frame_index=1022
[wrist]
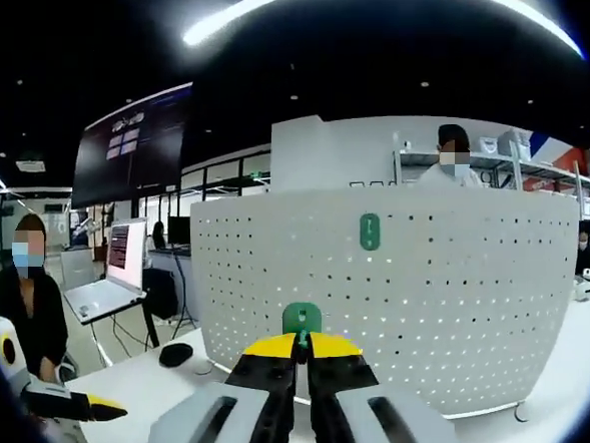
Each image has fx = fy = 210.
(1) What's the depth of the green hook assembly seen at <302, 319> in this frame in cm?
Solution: 12.2 cm
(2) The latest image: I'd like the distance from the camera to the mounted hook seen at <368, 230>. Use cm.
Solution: 24.5 cm
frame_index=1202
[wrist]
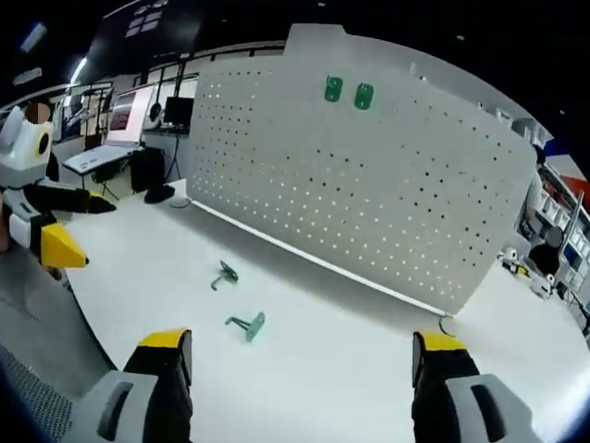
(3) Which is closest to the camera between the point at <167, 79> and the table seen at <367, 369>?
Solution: the table seen at <367, 369>
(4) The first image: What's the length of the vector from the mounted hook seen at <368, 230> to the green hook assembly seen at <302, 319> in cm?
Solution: 15.8 cm
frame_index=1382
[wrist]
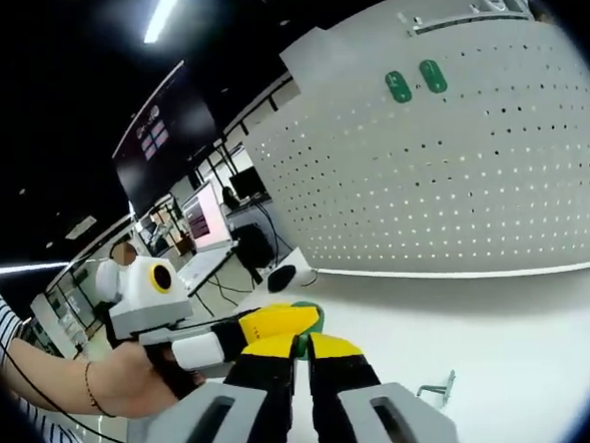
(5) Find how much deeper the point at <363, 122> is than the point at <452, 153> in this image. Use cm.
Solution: 6.1 cm
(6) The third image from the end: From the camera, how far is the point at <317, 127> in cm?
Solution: 280.9 cm
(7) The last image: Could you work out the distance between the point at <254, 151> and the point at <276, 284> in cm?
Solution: 34.3 cm
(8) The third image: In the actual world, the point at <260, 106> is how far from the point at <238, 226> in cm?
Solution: 261.1 cm
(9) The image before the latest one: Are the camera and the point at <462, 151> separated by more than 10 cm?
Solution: yes
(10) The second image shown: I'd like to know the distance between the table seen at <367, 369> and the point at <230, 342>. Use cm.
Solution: 17.9 cm
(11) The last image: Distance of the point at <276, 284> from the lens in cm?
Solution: 55.3 cm
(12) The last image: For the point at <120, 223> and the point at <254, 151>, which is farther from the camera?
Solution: the point at <120, 223>
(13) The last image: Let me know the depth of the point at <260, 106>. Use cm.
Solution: 388.7 cm
